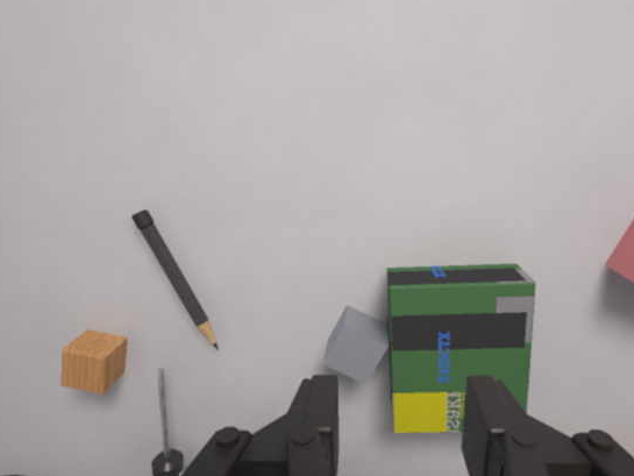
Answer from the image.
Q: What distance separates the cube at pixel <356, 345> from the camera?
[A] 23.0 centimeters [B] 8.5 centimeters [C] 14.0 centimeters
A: [A] 23.0 centimeters
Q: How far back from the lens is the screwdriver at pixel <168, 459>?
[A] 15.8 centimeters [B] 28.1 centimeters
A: [B] 28.1 centimeters
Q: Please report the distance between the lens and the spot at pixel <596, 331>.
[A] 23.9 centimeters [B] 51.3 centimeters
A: [A] 23.9 centimeters
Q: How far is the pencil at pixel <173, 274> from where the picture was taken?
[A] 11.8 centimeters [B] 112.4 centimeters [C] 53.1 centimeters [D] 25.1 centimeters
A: [D] 25.1 centimeters
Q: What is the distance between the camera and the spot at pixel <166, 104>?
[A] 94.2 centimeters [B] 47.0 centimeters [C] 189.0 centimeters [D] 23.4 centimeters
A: [D] 23.4 centimeters
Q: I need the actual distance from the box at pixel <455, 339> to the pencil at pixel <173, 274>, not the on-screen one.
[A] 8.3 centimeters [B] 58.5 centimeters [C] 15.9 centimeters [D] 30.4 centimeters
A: [C] 15.9 centimeters
